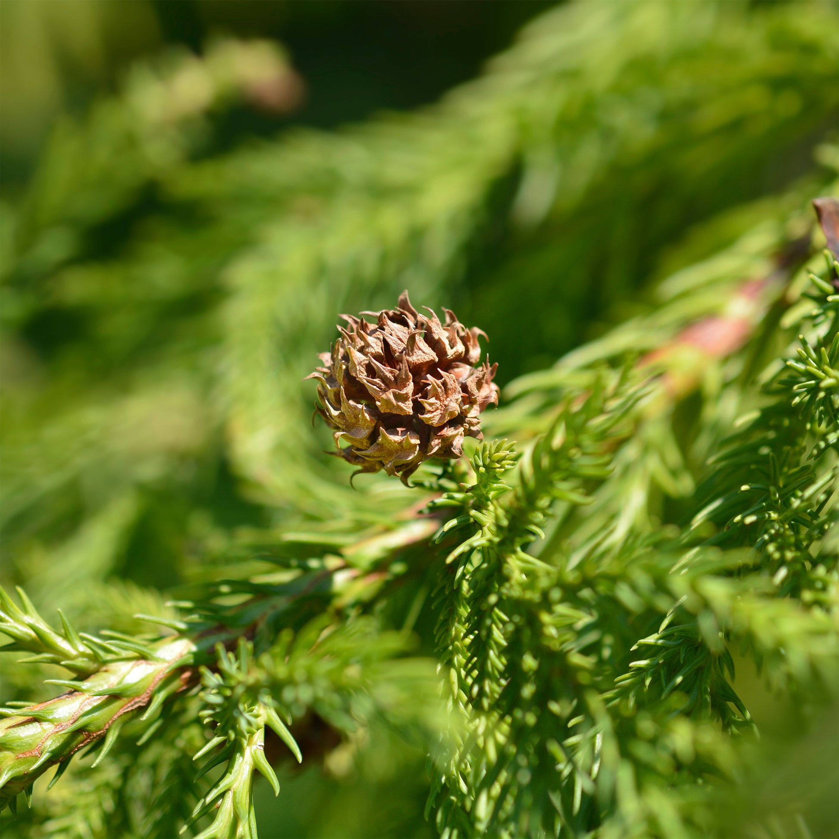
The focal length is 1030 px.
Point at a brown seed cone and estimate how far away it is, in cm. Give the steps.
Position in the image: (403, 388)
Edges: (326, 424), (479, 355)
Apparent size = sqrt((479 - 326)^2 + (424 - 355)^2) = 168 px
True size: about 1.8 cm
Depth = focal length * true size / apparent size = 1030 * 1.8 / 168 = 11.0 cm
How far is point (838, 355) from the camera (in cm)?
11.4
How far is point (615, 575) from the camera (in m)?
0.106
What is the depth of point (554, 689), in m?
0.114
